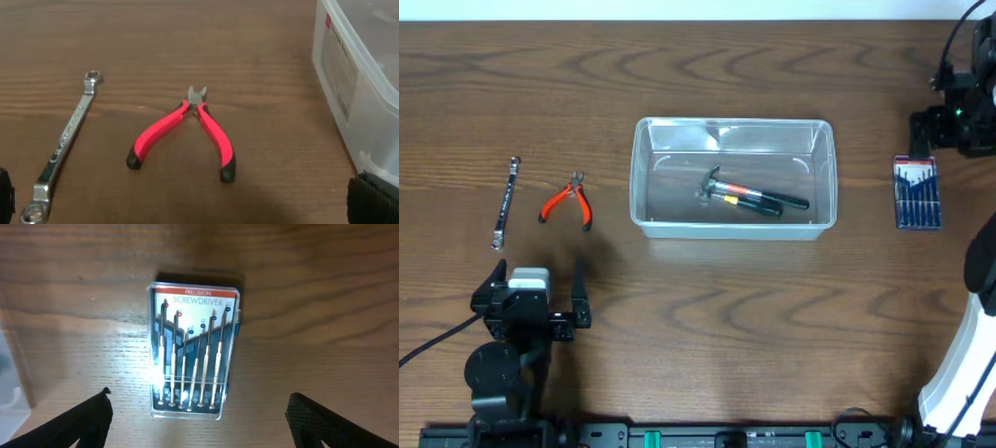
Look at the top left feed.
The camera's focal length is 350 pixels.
Question for the scene: gripper goes 90 mm ahead in its facing direction — is the pliers at 155,131 still beyond it? (Y/N) -> Y
Need the left-right offset of the pliers at 155,131 wrt the fingertips. Tell me briefly. -> About 21 mm left.
